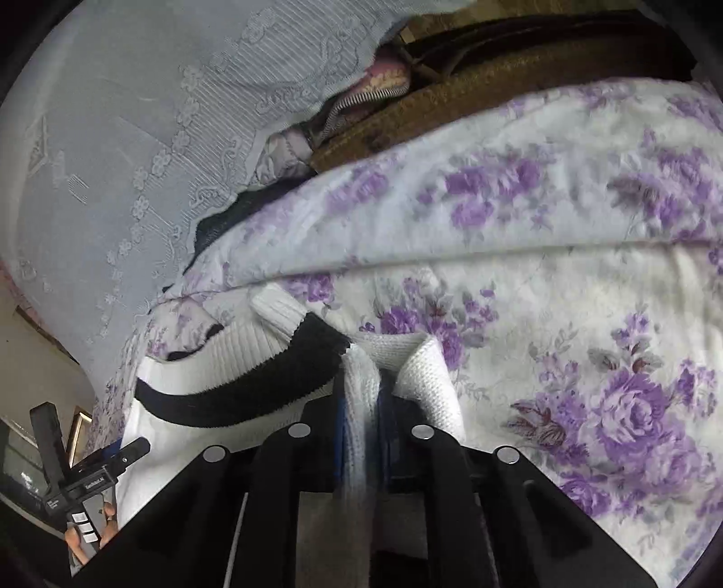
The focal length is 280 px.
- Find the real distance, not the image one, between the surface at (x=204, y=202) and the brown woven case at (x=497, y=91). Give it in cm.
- about 46.9 cm
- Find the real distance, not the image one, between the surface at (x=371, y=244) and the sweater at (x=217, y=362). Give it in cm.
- about 12.1 cm
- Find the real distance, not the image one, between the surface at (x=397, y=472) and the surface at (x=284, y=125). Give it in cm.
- about 37.9 cm
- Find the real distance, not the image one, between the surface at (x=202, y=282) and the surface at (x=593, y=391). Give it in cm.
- about 30.9 cm
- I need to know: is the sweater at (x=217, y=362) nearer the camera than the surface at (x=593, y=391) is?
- no
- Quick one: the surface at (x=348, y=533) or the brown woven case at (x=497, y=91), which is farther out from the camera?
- the brown woven case at (x=497, y=91)
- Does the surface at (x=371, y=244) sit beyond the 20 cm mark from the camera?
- no
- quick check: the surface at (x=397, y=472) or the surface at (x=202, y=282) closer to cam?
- the surface at (x=397, y=472)
